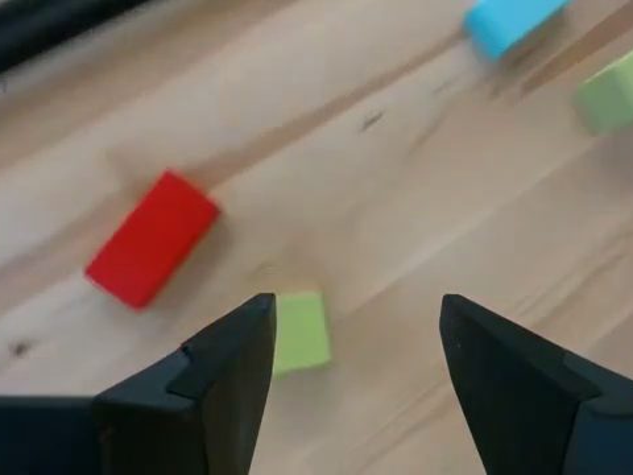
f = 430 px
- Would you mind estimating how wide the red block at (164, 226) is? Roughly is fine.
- 3 centimeters
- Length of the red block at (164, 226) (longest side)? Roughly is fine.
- 6 centimeters
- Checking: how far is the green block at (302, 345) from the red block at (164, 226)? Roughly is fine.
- 8 centimeters
